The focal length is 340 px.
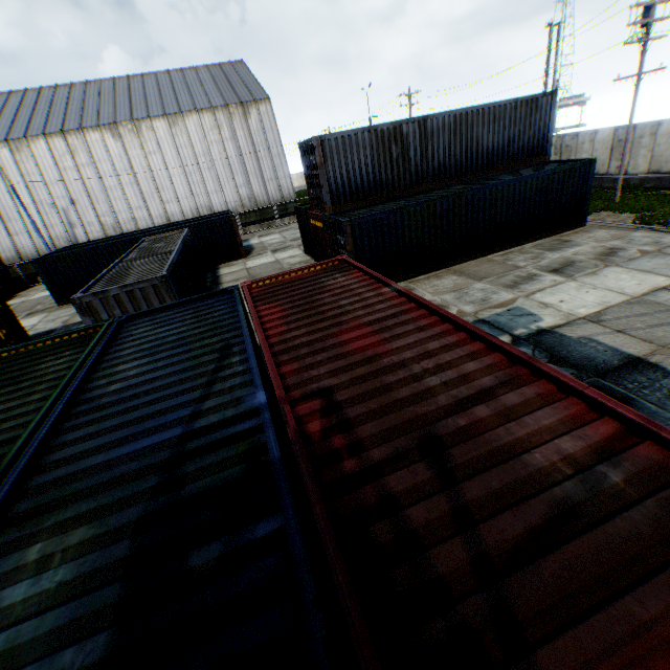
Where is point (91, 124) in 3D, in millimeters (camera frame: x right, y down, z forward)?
(-22047, -19107, 30344)

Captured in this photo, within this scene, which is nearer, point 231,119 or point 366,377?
point 366,377

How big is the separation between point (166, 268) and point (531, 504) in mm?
11196

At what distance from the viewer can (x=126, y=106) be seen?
3266 cm

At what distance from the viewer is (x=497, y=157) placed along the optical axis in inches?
640

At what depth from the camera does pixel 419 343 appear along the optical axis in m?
4.21

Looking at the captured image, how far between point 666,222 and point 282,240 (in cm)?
2293

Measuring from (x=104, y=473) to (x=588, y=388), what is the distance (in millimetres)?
4440

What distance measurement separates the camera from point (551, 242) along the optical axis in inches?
598

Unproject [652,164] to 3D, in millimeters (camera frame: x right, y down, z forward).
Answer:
(19221, -10291, 20266)

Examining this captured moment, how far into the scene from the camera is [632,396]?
655 centimetres

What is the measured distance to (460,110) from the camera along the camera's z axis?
581 inches

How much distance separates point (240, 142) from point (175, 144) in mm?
6049

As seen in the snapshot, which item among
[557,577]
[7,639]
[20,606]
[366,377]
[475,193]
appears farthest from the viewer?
[475,193]

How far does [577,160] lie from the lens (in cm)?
1562

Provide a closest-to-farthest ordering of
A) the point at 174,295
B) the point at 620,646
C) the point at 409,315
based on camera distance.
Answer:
the point at 620,646 < the point at 409,315 < the point at 174,295

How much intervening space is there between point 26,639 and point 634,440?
4.27 metres

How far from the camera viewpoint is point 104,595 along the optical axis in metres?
2.18

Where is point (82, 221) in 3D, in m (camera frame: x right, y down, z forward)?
(-23.44, -10.53, 31.06)

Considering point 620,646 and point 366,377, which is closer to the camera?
point 620,646

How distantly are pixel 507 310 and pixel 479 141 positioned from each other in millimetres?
9842

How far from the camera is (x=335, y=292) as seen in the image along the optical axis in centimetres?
630
